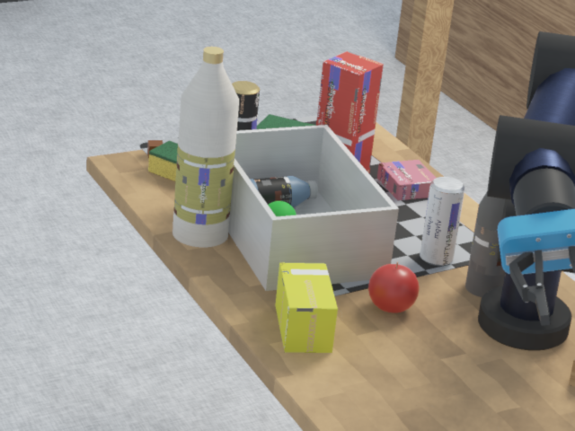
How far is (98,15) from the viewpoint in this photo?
4.988m

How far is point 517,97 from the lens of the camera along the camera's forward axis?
431.7 centimetres

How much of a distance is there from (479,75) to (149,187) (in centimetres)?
215.8

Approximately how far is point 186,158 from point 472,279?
470 mm

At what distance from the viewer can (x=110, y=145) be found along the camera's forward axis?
13.530ft

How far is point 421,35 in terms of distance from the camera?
3.857 m

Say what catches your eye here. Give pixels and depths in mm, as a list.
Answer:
- can [442,221]: 2310 mm

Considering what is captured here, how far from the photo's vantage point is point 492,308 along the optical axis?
2185 millimetres

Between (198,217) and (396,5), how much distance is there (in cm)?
315.7

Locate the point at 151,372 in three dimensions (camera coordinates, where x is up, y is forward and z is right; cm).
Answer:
(-33.1, 317.6, -28.7)

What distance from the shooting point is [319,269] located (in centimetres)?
216.2

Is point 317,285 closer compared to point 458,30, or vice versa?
point 317,285

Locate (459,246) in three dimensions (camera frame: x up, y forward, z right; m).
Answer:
(-0.050, 2.415, 0.276)

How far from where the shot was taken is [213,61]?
2.225 meters

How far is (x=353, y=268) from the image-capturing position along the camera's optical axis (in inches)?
89.46

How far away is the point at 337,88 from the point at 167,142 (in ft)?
1.004

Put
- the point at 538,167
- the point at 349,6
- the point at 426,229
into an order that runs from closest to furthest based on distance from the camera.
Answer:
1. the point at 538,167
2. the point at 426,229
3. the point at 349,6

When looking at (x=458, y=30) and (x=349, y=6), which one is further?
(x=349, y=6)
